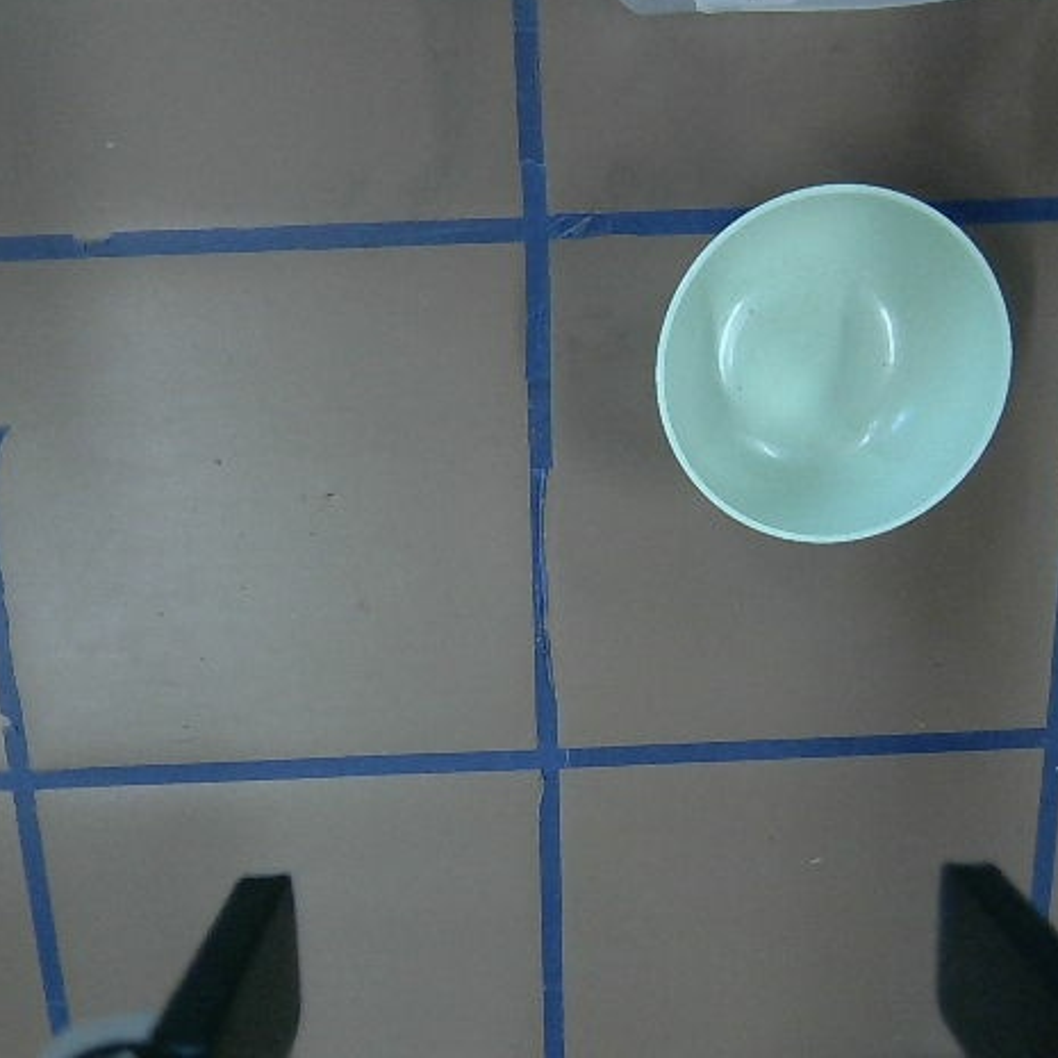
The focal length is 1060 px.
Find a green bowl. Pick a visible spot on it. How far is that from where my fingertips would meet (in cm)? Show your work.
Where the fingertips would meet: pixel (610, 893), depth ≈ 16.0 cm
Green bowl: pixel (833, 365), depth ≈ 44.8 cm
Forward = object depth − fingertip depth = 44.8 − 16.0 = 28.8 cm
Right of the fingertips ≈ 11.6 cm
Down from the fingertips ≈ -12.0 cm
Straight-line distance = √(forward² + right² + down²) = √(28.8² + 11.6² + (-12.0)²) = 33.3 cm
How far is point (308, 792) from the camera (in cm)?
49.5
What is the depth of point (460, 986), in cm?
52.0
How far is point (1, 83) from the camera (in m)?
0.42
